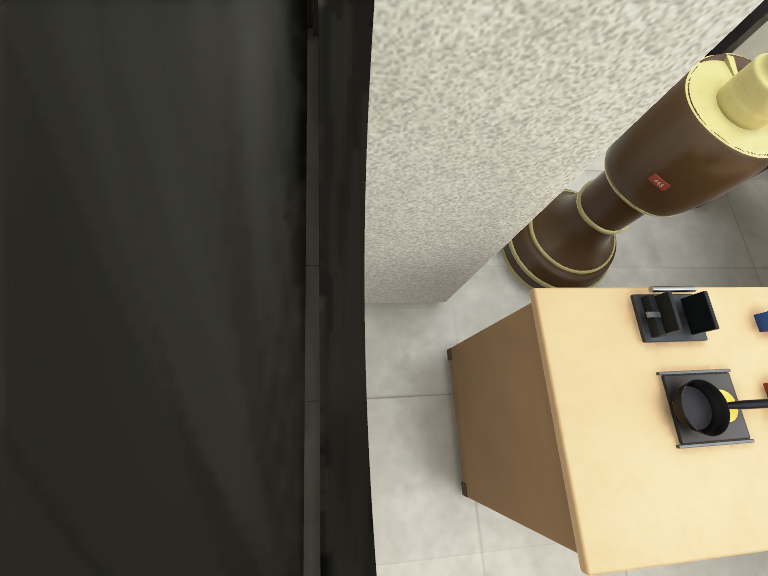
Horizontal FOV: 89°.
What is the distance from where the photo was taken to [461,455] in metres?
1.59

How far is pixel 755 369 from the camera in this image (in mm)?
1037

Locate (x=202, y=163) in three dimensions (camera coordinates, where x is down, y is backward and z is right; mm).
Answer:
(-63, -196, -92)

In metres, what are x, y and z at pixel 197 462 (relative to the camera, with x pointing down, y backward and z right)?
(0.084, -0.187, -0.090)

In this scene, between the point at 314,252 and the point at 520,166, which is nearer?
the point at 520,166

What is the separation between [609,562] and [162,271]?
3.482ft

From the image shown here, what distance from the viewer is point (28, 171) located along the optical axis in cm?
7.8

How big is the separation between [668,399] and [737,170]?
0.67 m

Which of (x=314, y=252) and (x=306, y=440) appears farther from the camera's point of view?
(x=314, y=252)

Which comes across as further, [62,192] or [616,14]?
[616,14]

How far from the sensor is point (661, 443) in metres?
0.93

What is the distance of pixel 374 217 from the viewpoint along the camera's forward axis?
0.98 meters

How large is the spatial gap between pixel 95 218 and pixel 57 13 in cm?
4.6

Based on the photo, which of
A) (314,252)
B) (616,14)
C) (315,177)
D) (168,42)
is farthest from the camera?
(315,177)

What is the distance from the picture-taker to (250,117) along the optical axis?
0.34m

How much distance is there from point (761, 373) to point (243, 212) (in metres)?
1.37

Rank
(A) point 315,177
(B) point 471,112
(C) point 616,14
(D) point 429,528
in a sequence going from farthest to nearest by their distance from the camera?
(A) point 315,177
(D) point 429,528
(B) point 471,112
(C) point 616,14

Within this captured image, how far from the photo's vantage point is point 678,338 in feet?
3.33

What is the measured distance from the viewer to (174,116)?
158mm

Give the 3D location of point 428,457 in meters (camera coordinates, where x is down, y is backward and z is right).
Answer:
(0.696, -1.594, 0.183)

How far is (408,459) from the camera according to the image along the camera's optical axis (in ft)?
5.18

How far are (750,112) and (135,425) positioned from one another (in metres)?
1.44

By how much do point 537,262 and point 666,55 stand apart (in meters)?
1.25
